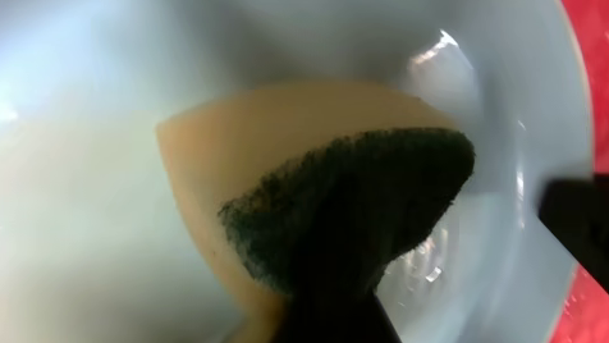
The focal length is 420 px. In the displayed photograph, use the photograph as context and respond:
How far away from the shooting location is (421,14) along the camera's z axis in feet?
0.30

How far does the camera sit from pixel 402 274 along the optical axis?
123 millimetres

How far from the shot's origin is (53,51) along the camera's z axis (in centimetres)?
7.1

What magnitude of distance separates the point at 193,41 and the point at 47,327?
62 mm

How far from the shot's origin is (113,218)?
0.08 metres

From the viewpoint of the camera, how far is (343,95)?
91mm

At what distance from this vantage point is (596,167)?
6.11 inches

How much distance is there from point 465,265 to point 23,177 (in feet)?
0.39

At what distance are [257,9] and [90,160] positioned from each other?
42 mm

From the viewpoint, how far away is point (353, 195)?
0.08 metres

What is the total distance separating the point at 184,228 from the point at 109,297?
0.79 inches

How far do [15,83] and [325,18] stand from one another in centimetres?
5.6

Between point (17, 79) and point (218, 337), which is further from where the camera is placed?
point (218, 337)

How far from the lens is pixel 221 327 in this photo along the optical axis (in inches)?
3.90

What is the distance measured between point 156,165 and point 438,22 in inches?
2.80

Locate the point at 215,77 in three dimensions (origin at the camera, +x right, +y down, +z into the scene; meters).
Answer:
(-0.017, -0.019, 0.083)

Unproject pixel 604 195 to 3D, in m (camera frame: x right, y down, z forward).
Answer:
(0.081, 0.006, 0.106)

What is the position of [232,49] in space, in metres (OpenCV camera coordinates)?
(-0.014, -0.024, 0.082)

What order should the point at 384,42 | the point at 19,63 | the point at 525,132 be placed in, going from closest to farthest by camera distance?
1. the point at 19,63
2. the point at 384,42
3. the point at 525,132

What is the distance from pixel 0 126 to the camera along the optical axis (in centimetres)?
7.2

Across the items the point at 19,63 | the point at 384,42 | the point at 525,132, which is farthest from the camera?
the point at 525,132

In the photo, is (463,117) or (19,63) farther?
(463,117)

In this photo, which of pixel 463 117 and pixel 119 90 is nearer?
pixel 119 90
